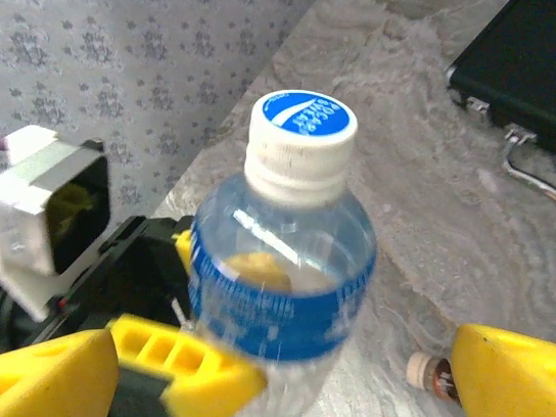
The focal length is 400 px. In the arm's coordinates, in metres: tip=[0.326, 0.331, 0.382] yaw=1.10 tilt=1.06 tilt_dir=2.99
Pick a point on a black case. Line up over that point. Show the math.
Black case: pixel (535, 66)
Spot straight below the gripper: (482, 405)
Offset right in the picture ≈ 0.132 m
Offset up in the picture ≈ 0.288 m
Picture right, in the arm's axes = (cos(yaw), sin(yaw)) = (cos(1.10), sin(1.10)) = (0.454, 0.891)
Picture up, in the arm's axes = (-sin(yaw), cos(yaw)) = (-0.891, 0.454)
Move = offset right * picture right + offset up * picture up = 0.132 * (0.454, 0.891) + 0.288 * (-0.891, 0.454) = (-0.197, 0.248) m
New position = tip + move = (0.326, 0.331) + (-0.197, 0.248) = (0.129, 0.579) m
Length of the move = sqrt((-0.197)^2 + 0.248^2) = 0.317 m
Lined up before the move (within 0.02 m)? 0.317 >= 0.02, so no
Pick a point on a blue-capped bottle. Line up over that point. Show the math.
Blue-capped bottle: pixel (284, 245)
Spot straight below the gripper: (482, 405)
Offset right in the picture ≈ -0.008 m
Offset up in the picture ≈ 0.034 m
Picture right, in the arm's axes = (cos(yaw), sin(yaw)) = (cos(1.10), sin(1.10)) = (0.454, 0.891)
Picture up, in the arm's axes = (-sin(yaw), cos(yaw)) = (-0.891, 0.454)
Move = offset right * picture right + offset up * picture up = -0.008 * (0.454, 0.891) + 0.034 * (-0.891, 0.454) = (-0.034, 0.008) m
New position = tip + move = (0.326, 0.331) + (-0.034, 0.008) = (0.292, 0.339) m
Length of the move = sqrt((-0.034)^2 + 0.008^2) = 0.035 m
Lined up before the move (within 0.02 m)? 0.035 >= 0.02, so no
